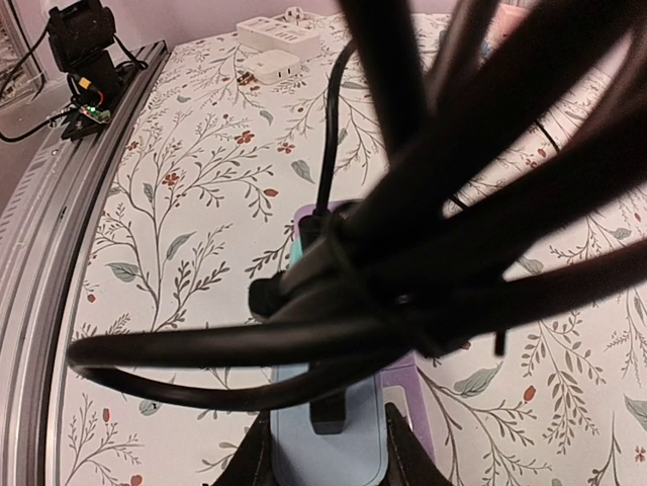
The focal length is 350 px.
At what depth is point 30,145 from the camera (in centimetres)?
35.8

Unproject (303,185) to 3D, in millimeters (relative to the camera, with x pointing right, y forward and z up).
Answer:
(-16, 256, 41)

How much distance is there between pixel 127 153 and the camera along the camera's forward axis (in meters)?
0.308

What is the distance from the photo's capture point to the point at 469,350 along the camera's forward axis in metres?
0.172

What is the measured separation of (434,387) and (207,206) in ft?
0.652

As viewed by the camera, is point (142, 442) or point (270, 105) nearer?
point (142, 442)

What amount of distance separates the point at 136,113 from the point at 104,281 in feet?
0.803

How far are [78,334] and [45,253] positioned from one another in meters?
0.103

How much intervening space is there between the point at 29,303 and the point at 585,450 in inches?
15.57

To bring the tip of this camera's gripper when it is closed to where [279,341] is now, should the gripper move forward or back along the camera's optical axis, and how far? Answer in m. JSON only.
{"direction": "back", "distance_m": 0.041}

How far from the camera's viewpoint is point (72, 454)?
0.140 metres

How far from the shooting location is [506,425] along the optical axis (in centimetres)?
14.4

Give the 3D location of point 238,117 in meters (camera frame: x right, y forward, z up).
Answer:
(-0.087, 0.324, 0.123)

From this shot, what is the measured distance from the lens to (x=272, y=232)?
9.10 inches

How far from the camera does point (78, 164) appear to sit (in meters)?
0.309

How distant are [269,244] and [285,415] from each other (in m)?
0.154

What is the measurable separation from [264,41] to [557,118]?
14.97 inches

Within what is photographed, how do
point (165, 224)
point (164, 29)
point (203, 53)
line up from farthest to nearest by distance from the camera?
1. point (164, 29)
2. point (203, 53)
3. point (165, 224)

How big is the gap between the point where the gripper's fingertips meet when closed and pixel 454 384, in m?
0.098

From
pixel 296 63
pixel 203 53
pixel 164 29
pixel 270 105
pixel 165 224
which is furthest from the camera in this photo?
pixel 164 29

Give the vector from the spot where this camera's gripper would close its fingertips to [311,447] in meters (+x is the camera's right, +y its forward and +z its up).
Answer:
(-0.004, -0.019, 0.002)

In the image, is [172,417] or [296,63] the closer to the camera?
[172,417]

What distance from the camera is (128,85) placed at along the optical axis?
41.3cm

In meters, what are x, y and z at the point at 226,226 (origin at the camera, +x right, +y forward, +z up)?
(-0.069, 0.238, 0.010)

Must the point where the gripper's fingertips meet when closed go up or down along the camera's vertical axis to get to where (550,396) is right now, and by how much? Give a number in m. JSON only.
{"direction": "down", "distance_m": 0.033}

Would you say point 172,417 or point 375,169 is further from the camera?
point 375,169

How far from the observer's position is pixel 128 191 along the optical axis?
0.887 ft
